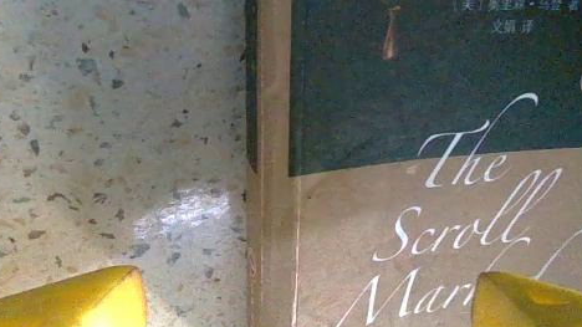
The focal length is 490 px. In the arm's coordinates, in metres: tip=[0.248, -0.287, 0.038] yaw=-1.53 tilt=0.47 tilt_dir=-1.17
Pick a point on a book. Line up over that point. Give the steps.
Book: at (473, 10)
Where the gripper would land: (280, 258)
Offset right in the picture: about 0.042 m
Offset up in the picture: about 0.051 m
Picture right, in the arm's axes = (cos(yaw), sin(yaw)) = (cos(-1.53), sin(-1.53)) = (0.041, -0.999)
Picture up, in the arm's axes = (-sin(yaw), cos(yaw)) = (0.999, 0.041)
Move = offset right * picture right + offset up * picture up = 0.042 * (0.041, -0.999) + 0.051 * (0.999, 0.041) = (0.053, -0.040) m
Goal = tip + move = (0.248, -0.287) + (0.053, -0.040) = (0.301, -0.327) m
Distance to move = sqrt(0.053^2 + (-0.040)^2) = 0.066 m
Lined up to begin with (within 0.02 m)? 0.066 >= 0.02, so no
